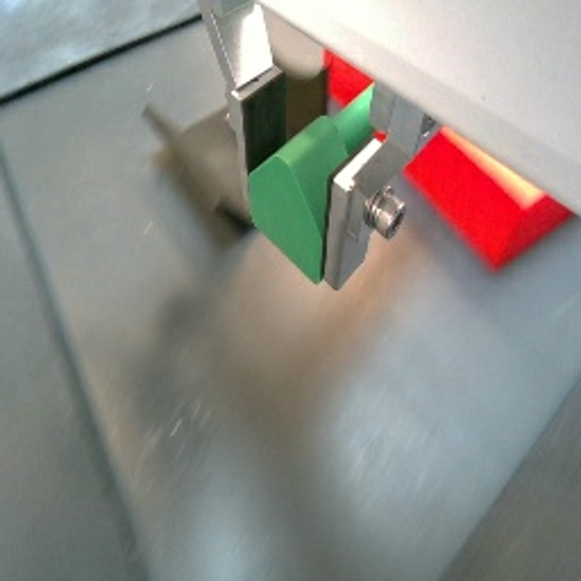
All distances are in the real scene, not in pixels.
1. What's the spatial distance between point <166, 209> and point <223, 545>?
roughly 7.9 inches
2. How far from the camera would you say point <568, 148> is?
Point <568, 148> sits about 2.1 inches away.
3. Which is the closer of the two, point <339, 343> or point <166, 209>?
Point <339, 343>.
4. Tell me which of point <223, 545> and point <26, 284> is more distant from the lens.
Point <26, 284> sits farther back.
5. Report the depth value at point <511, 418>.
Depth: 8.0 inches.
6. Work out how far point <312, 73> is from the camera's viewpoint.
Close to 10.3 inches.
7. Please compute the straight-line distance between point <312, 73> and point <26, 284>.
~9.1 inches
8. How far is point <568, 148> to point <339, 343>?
roughly 7.2 inches
